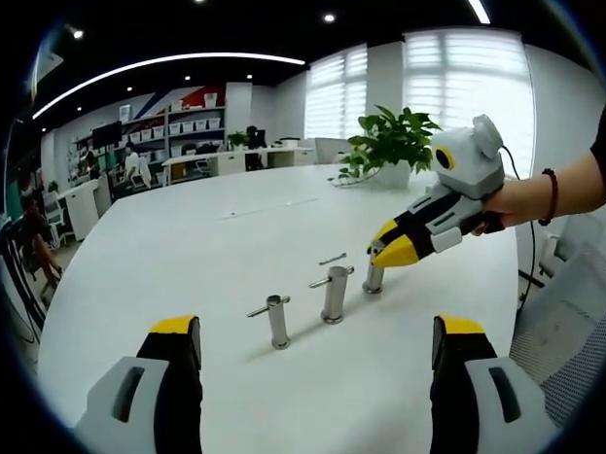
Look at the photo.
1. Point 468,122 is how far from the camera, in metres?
around 1.510 m
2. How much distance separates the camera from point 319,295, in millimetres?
around 248 mm
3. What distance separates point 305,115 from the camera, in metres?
around 4.128 m
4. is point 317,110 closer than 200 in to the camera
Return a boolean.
true
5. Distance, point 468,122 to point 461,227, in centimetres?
around 244.4 cm
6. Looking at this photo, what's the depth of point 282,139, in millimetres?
around 3884 mm
